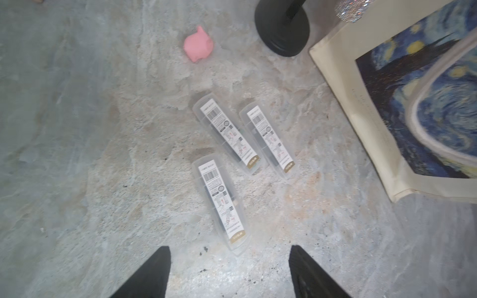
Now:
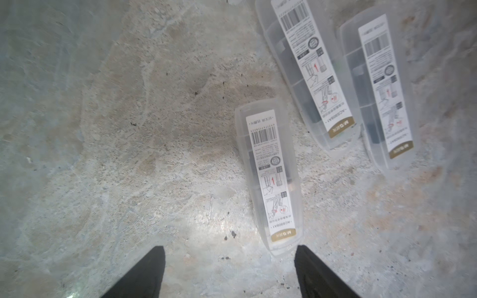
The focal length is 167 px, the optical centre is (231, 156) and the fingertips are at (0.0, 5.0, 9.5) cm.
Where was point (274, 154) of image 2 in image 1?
[220, 184]
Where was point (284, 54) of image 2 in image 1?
[213, 130]
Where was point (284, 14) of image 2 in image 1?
[208, 113]
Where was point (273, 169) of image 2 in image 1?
[221, 193]
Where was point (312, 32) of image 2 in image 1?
[224, 118]
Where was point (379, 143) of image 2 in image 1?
[277, 165]
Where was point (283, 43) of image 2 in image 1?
[211, 125]
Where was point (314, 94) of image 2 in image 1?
[233, 147]
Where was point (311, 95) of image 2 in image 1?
[232, 148]
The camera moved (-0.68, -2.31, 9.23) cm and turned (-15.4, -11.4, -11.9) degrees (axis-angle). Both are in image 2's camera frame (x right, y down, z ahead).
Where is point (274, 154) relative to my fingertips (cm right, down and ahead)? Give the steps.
Match in image 1: (220, 184)
Lens distortion: small
Without the rotation = (220, 184) rotated by (15.4, 11.4, 11.9) degrees = (252, 140)
Shift in x = 252 − 274 = -22 px
Pixels from centre = 252 − 231 = 21 px
Depth = (focal length × move right − pixels from centre × move ahead) ÷ shift = (167 × (-0.68) − 21 × 9.23) ÷ (-22) = (-113.56 − 193.83) ÷ (-22) = -307.39 ÷ (-22) = 14.0 cm
Right of the camera = (x − centre x) × depth ÷ focal length = (274 − 231) × 14.0 ÷ 167 = 3.6 cm
Down from the camera = (y − centre y) × depth ÷ focal length = (154 − 156) × 14.0 ÷ 167 = -0.2 cm
Offset = (right, down, depth) − fingertips = (3.6, -0.2, 14.0) − (0.0, 5.0, 9.5) = (3.6, -5.2, 4.5) cm
Between the fingers? no
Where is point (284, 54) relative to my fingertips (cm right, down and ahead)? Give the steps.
Match in image 1: (213, 130)
Lens distortion: small, but non-square pixels can throw off triangulation
Depth ≈ 13.0 cm
Right of the camera ≈ 4.2 cm
Down from the camera ≈ -7.5 cm
Offset = (right, down, depth) − fingertips = (4.2, -7.5, 13.0) − (0.0, 5.0, 9.5) = (4.2, -12.5, 3.5) cm
Between the fingers? no
